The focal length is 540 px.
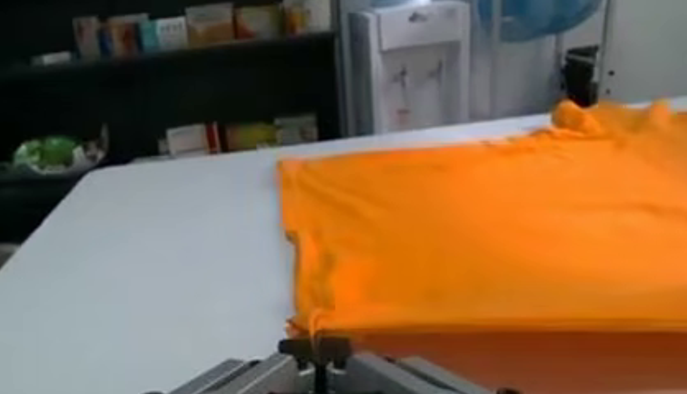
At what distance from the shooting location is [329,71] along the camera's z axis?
6.309ft

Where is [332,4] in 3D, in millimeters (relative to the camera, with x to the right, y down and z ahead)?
(-38, -582, 1657)

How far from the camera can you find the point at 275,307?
0.366 metres

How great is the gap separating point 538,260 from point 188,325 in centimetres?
24.7

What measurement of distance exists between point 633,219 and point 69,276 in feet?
1.492

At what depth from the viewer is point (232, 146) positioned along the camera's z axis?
1911mm

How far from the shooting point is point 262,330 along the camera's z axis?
342 mm

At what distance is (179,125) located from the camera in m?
1.925

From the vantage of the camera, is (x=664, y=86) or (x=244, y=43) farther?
(x=664, y=86)

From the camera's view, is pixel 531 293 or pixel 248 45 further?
pixel 248 45

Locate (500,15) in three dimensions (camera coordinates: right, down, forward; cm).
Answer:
(46.5, -54.4, 169.5)

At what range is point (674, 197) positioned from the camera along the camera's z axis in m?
0.474

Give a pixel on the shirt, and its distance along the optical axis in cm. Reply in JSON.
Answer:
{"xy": [546, 219], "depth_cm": 45.3}

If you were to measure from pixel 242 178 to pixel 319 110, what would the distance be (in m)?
1.389

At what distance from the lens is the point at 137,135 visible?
1917 mm

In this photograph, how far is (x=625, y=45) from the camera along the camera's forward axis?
2.114 m

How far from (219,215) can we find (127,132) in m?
1.562

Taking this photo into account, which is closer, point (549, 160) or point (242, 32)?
point (549, 160)
